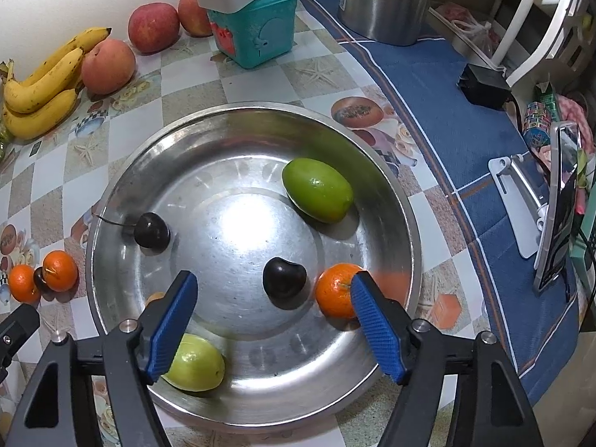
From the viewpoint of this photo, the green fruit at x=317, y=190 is 16.8cm away.
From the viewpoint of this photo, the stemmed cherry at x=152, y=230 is 17.8cm away.
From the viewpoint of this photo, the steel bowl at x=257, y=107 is 19.2cm away.
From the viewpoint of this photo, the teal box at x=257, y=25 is 20.2cm away.
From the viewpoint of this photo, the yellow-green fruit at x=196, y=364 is 13.1cm away.
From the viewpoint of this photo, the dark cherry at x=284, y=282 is 15.8cm away.
